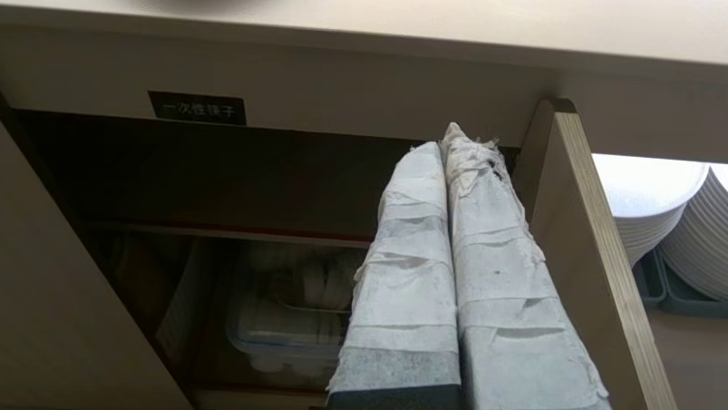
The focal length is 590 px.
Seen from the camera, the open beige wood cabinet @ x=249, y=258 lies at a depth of 36.7 in.
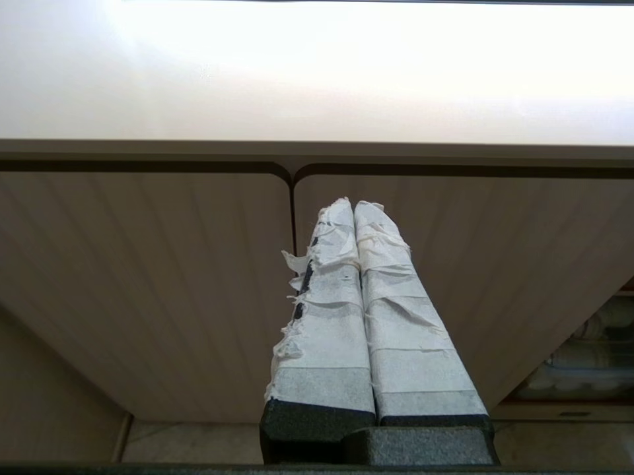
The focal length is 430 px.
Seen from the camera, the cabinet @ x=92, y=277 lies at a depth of 20.0 in.
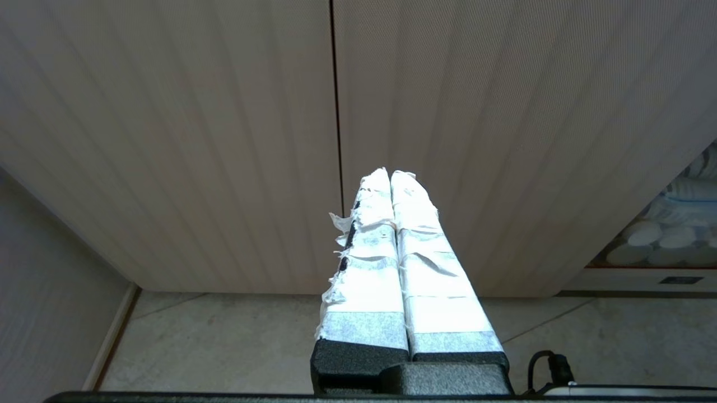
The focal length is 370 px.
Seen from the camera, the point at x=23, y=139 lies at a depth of 15.4 in.
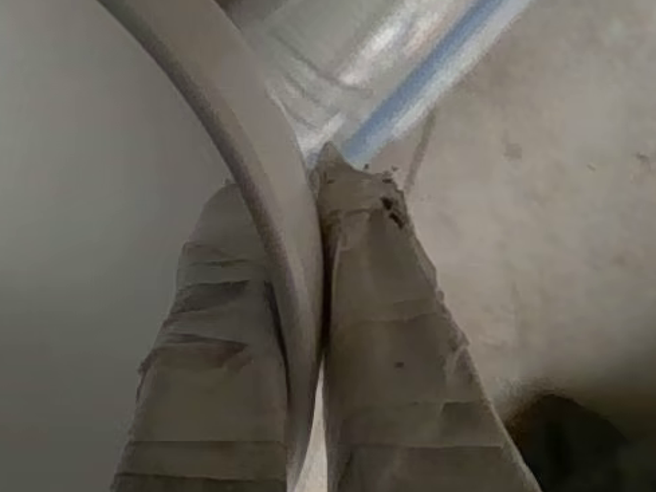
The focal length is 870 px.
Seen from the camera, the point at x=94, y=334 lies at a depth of 5.8 in.
